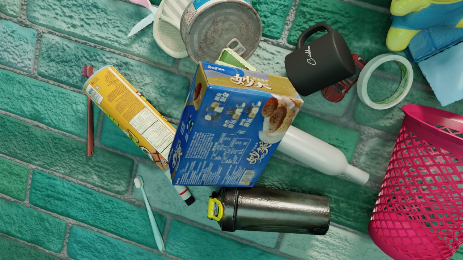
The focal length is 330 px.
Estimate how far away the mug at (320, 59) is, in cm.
55.1
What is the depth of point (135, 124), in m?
0.596
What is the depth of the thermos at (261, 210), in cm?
62.3
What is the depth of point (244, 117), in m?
0.506
